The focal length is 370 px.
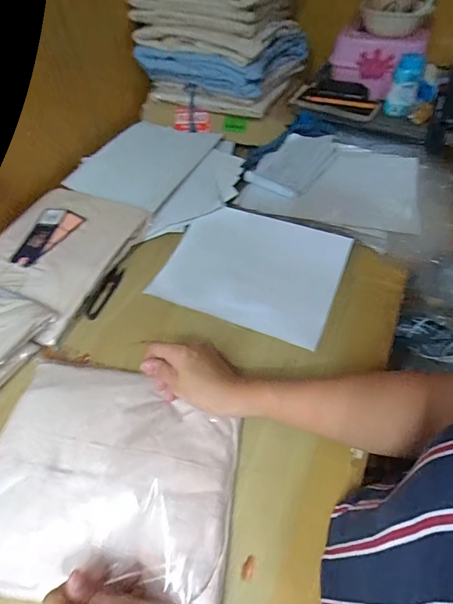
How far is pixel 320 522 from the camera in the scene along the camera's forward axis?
0.363 m

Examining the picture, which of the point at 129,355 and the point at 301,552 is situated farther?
the point at 129,355

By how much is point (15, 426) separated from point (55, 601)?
0.552 feet

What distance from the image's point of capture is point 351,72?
732 mm

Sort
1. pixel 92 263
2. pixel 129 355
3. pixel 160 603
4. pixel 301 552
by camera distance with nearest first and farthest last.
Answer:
pixel 160 603
pixel 301 552
pixel 129 355
pixel 92 263

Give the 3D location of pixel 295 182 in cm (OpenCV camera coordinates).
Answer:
(12.3, -21.5, 65.0)

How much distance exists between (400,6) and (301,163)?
1.050 ft

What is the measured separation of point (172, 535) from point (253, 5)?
740mm

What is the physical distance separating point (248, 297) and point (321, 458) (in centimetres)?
22.4

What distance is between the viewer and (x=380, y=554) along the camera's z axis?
242 millimetres

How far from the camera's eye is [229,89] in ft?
2.251

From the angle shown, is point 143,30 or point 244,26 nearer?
point 244,26

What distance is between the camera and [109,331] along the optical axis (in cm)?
49.8

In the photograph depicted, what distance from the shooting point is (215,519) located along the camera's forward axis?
34.6 centimetres

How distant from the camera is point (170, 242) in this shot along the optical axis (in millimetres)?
599

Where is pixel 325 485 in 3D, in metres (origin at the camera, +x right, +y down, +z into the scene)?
(0.099, 0.181, 0.377)

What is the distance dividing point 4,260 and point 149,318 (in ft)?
0.823

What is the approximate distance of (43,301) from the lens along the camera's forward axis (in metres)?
0.502

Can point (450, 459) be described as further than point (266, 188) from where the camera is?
No

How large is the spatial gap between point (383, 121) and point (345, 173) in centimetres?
15.0

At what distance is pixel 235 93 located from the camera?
0.689 metres

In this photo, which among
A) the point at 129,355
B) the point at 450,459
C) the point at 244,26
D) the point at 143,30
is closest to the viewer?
the point at 450,459

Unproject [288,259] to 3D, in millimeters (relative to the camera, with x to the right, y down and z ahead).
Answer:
(92, -64, 550)
